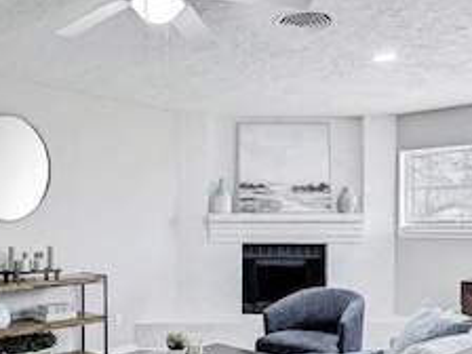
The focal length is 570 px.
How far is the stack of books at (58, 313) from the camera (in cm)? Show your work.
Opposite edges: (34, 314), (77, 310)
Actual size ≈ 34.9 cm
Apparent size = √((77 − 34)² + (314 − 310)²) = 43 px
Distance = focal length × actual size ÷ apparent size = 570 × 34.9 ÷ 43 = 462.6 cm
